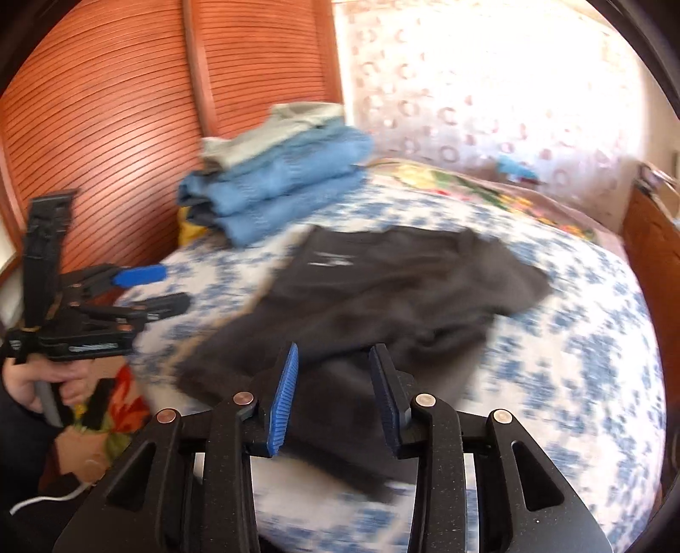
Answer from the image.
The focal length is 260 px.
> Is point column 307, row 320 farther from the camera than point column 296, row 235, or is it the other way around? Answer in JSON.
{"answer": "point column 296, row 235"}
> For this image, determine the depth of point column 235, row 104. (in cm) Answer in JSON.
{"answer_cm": 71.4}
> Is it the case that point column 385, row 301 is closer to the camera than point column 256, row 466? Answer in JSON.
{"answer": false}
> point column 349, row 92 vs point column 498, row 118, which is further away
Answer in JSON.
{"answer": "point column 349, row 92"}
> What is the distance between point column 235, row 104 and point column 385, row 301, measured point to point, in cm? Answer in JSON.
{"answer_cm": 90.5}
